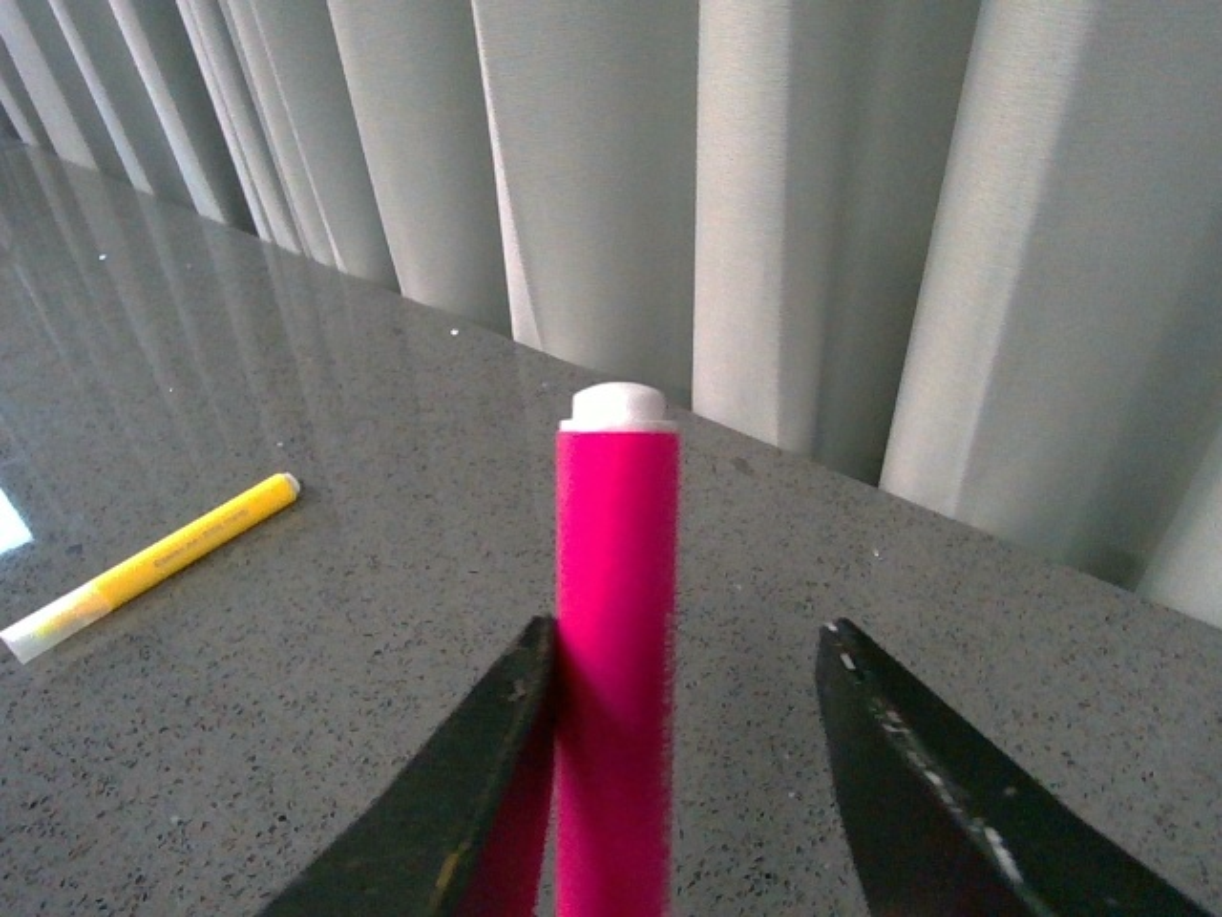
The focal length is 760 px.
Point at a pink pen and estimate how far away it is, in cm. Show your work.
Location: (617, 449)
Edges: (560, 649), (673, 650)
Span in pixels = sqrt((673 - 560)^2 + (650 - 649)^2) = 113 px
Actual span: about 1.4 cm
Depth = focal length * actual span / span in pixels = 760 * 1.4 / 113 = 9.4 cm
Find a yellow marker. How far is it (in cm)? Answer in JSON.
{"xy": [180, 549], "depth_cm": 34.7}
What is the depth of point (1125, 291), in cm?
27.9
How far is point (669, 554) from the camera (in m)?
0.092
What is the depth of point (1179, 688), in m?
0.273
